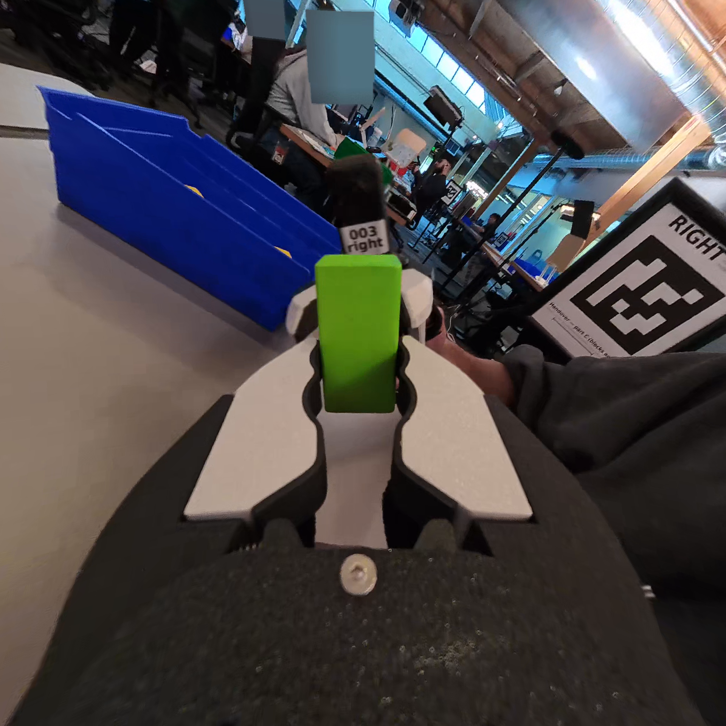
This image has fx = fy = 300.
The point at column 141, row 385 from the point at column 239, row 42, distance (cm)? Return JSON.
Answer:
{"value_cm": 454.9}
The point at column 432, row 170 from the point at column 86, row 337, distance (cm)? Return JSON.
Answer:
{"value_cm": 400.3}
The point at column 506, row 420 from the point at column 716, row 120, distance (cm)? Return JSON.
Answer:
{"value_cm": 460.3}
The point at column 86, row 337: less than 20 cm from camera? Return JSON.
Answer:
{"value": false}
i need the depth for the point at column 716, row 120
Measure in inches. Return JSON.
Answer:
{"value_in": 106.4}
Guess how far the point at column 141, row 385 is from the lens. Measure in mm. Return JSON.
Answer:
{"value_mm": 245}
